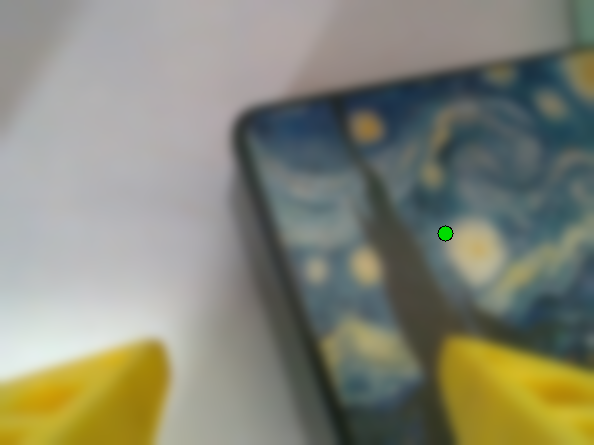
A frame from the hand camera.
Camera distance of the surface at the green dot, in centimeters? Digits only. 16.7
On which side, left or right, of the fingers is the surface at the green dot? right
